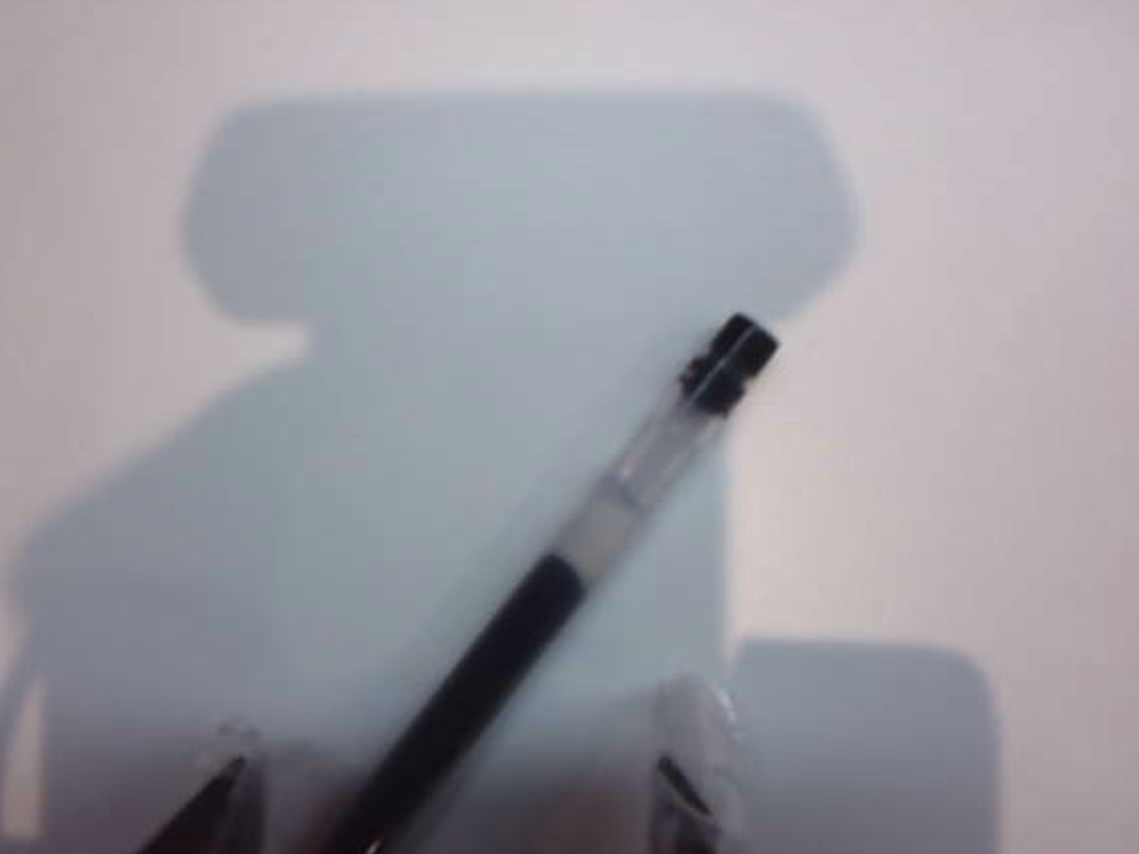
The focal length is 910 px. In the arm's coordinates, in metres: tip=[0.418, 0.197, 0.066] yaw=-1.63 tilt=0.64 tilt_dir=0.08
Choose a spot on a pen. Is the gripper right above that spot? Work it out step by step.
Pen: pixel (696, 406)
Spot straight below the gripper: (483, 732)
Offset right in the image ≈ 0.026 m
Offset up in the image ≈ 0.041 m
Image right, in the arm's axes = (cos(yaw), sin(yaw)) = (cos(-1.63), sin(-1.63)) = (-0.059, -0.998)
Image up, in the arm's axes = (-sin(yaw), cos(yaw)) = (0.998, -0.059)
Move = offset right · image right + offset up · image up = 0.026 · (-0.059, -0.998) + 0.041 · (0.998, -0.059) = (0.039, -0.028) m
Goal = tip + move = (0.418, 0.197) + (0.039, -0.028) = (0.457, 0.169) m
Distance to move = √(0.039² + (-0.028)²) = 0.048 m
Lined up (within 0.02 m)? 0.048 ≥ 0.02, so no
